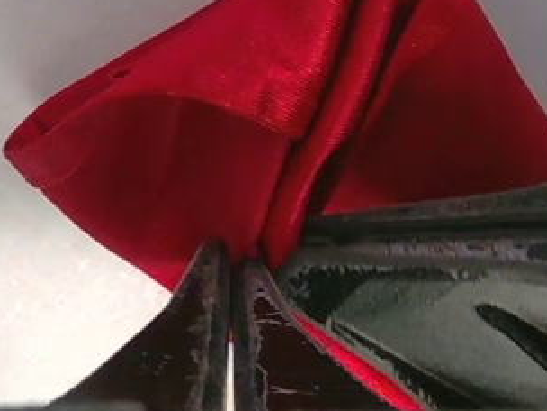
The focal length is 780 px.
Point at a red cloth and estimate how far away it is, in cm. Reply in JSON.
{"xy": [331, 96], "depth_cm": 13.6}
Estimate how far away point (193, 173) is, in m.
0.139
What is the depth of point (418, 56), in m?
0.155
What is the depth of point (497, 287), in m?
0.123
